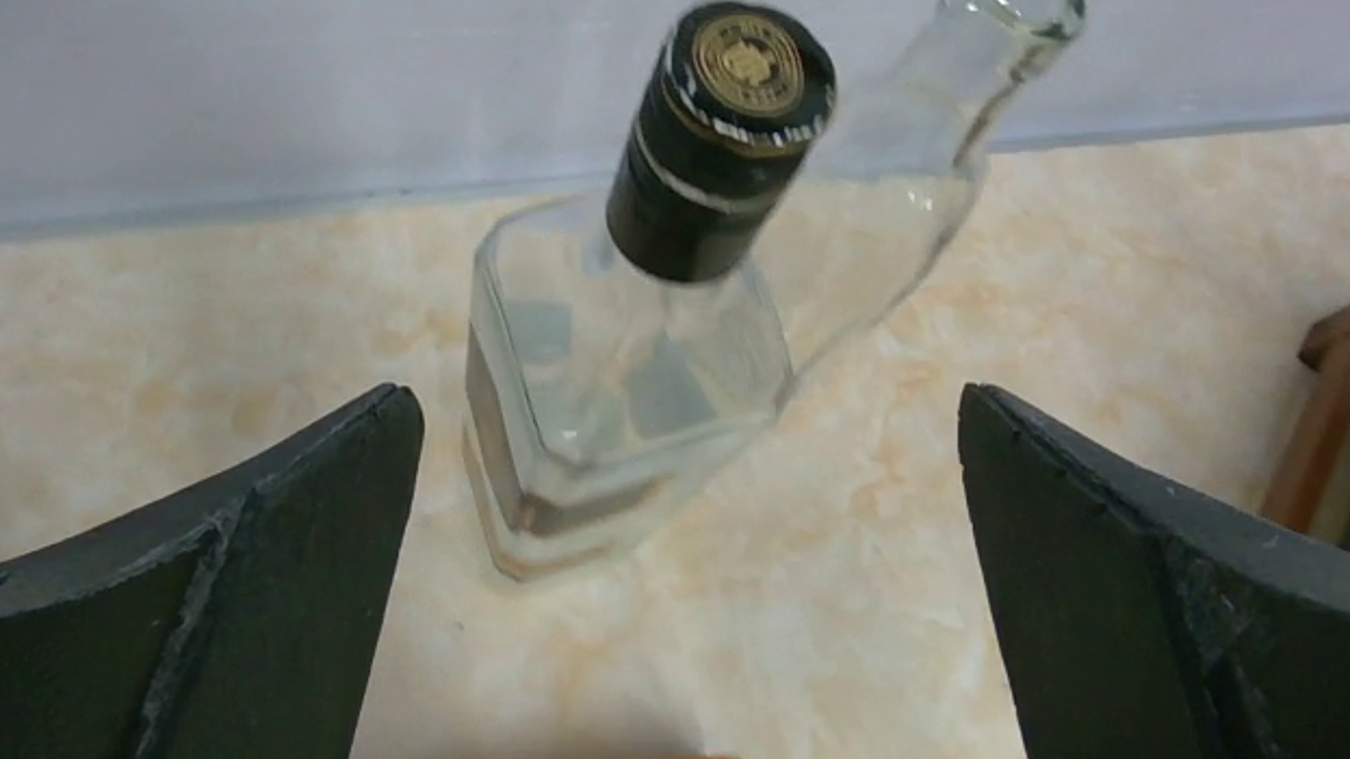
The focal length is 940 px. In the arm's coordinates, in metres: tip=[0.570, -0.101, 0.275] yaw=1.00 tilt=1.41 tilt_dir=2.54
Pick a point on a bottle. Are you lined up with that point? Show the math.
Bottle: at (629, 369)
Spot straight below the gripper: (558, 665)
Error right in the picture ~ -0.004 m
Error up in the picture ~ 0.027 m
Picture right, in the arm's axes = (cos(yaw), sin(yaw)) = (cos(1.00), sin(1.00)) = (0.540, 0.841)
Picture up, in the arm's axes = (-sin(yaw), cos(yaw)) = (-0.841, 0.540)
Move = error right * picture right + error up * picture up = -0.004 * (0.540, 0.841) + 0.027 * (-0.841, 0.540) = (-0.025, 0.011) m
Goal = tip + move = (0.570, -0.101) + (-0.025, 0.011) = (0.545, -0.090) m
Distance to move = sqrt((-0.025)**2 + 0.011**2) = 0.027 m
Lined up (within 0.02 m)? 0.027 >= 0.02, so no
